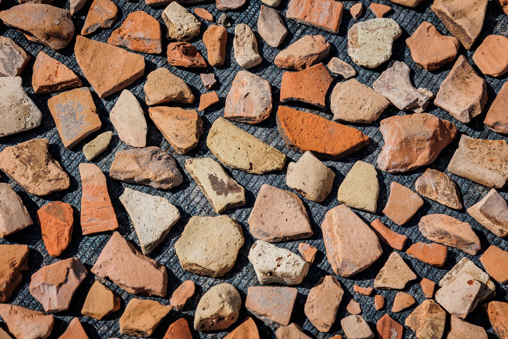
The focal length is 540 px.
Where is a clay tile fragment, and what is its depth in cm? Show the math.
Pixel: (317, 134)
Opposite edges: (277, 122), (364, 146)
Size in the image = sqrt((364 - 277)^2 + (146 - 122)^2) = 90 px
Physical size: about 8.2 cm
Distance = focal length * physical size / size in the image = 540 * 8.2 / 90 = 49.2 cm
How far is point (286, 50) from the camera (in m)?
0.50
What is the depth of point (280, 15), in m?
0.52
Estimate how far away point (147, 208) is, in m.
0.47
